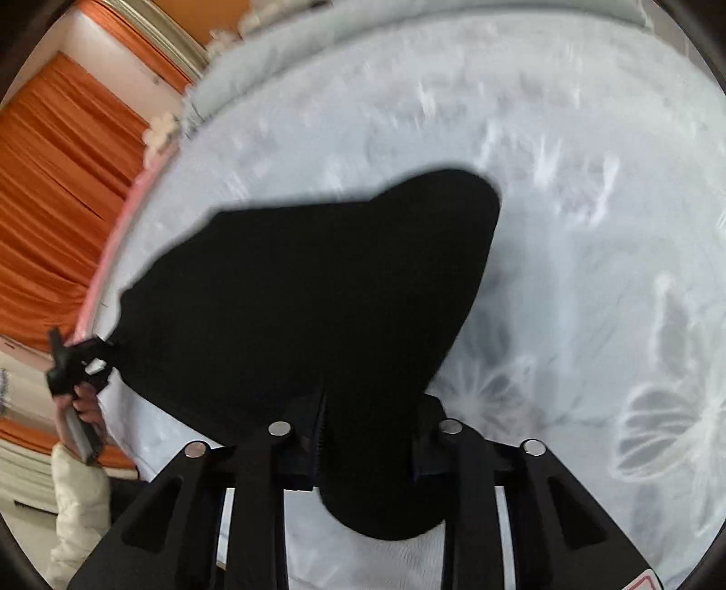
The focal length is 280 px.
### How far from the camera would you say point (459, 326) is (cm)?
~13.9 cm

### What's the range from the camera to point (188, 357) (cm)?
~21.7 cm

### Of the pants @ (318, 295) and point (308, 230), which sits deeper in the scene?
point (308, 230)

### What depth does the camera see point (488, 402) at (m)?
~0.124 m

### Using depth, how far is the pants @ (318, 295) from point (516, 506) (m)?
~0.158 m

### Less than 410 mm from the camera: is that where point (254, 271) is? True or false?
true

